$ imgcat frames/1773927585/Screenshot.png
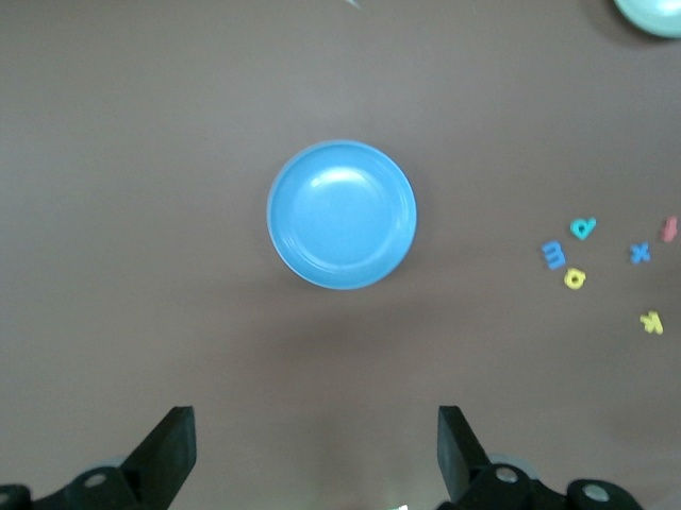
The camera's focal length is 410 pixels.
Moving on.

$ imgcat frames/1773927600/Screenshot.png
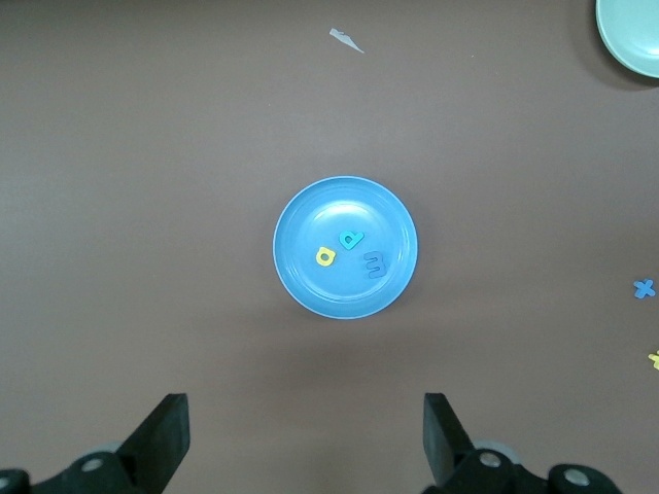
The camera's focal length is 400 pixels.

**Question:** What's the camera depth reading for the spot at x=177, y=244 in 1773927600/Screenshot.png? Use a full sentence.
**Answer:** From the look of it, the spot at x=177, y=244 in 1773927600/Screenshot.png is 576 millimeters from the camera.

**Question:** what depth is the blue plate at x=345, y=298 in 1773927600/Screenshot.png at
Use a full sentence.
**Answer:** The range from the camera to the blue plate at x=345, y=298 in 1773927600/Screenshot.png is 568 millimeters.

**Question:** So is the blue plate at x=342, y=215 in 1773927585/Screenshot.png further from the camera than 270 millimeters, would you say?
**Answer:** yes

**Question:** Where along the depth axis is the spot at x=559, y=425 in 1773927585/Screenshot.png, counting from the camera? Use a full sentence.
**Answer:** From the look of it, the spot at x=559, y=425 in 1773927585/Screenshot.png is 642 millimeters from the camera.

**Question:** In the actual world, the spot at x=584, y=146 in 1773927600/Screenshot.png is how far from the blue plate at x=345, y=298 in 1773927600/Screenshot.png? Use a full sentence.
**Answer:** A string stretched from the spot at x=584, y=146 in 1773927600/Screenshot.png to the blue plate at x=345, y=298 in 1773927600/Screenshot.png would measure 395 millimeters.

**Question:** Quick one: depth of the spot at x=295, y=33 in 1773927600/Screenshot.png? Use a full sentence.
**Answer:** From where the picture was taken, the spot at x=295, y=33 in 1773927600/Screenshot.png is about 545 millimeters away.

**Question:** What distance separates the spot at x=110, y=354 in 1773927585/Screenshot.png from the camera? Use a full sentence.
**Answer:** The z-distance from the camera to the spot at x=110, y=354 in 1773927585/Screenshot.png is 607 millimeters.

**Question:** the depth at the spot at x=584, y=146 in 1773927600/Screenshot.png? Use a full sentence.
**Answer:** The picture puts the spot at x=584, y=146 in 1773927600/Screenshot.png at a depth of 550 millimeters.

